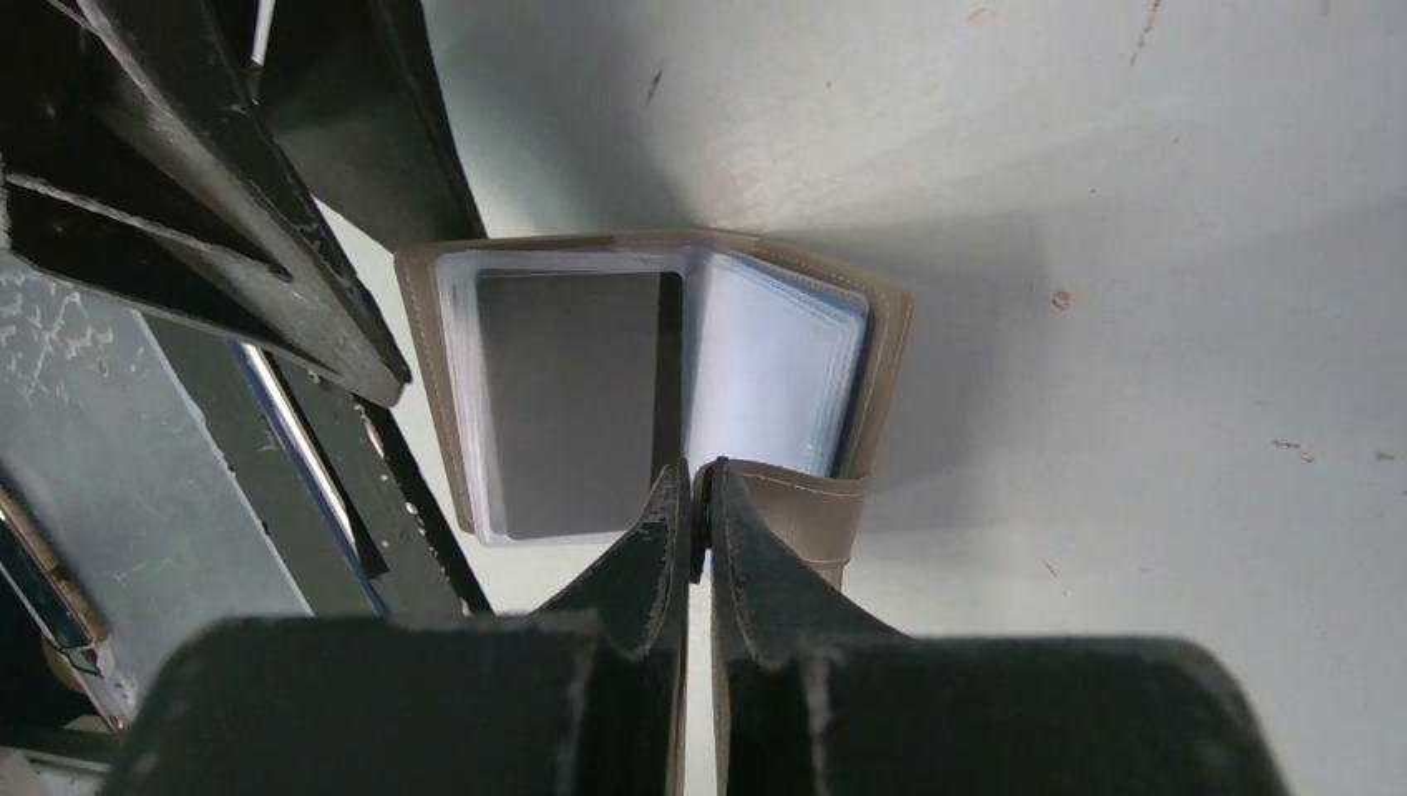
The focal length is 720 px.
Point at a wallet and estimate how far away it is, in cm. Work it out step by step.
Location: (628, 349)
Endpoints: (421, 364), (884, 421)
Apparent span = √((884 - 421)² + (421 - 364)²) = 466 px
Actual span ≈ 11.8 cm
Distance = focal length · actual span / apparent span = 720 · 11.8 / 466 = 18.2 cm
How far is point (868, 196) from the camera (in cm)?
17.5
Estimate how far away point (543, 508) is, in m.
0.201
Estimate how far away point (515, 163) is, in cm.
21.8
